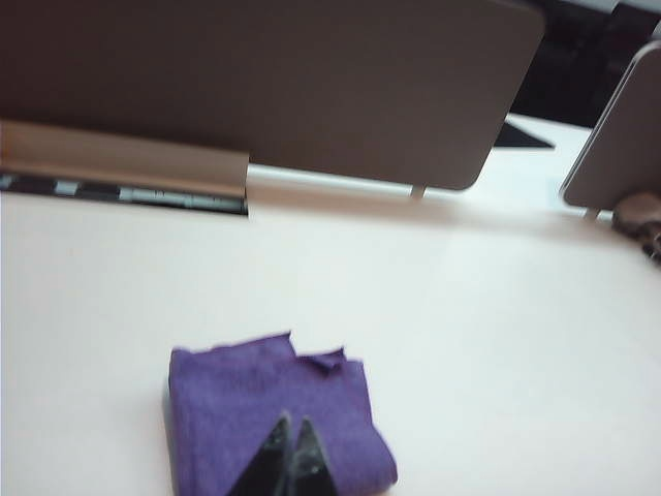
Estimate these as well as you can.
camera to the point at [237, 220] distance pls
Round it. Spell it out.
sixty-four centimetres
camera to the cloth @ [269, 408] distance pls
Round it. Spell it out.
thirty-nine centimetres
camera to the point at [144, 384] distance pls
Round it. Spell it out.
forty centimetres
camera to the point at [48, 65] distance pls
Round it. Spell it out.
fifty-nine centimetres
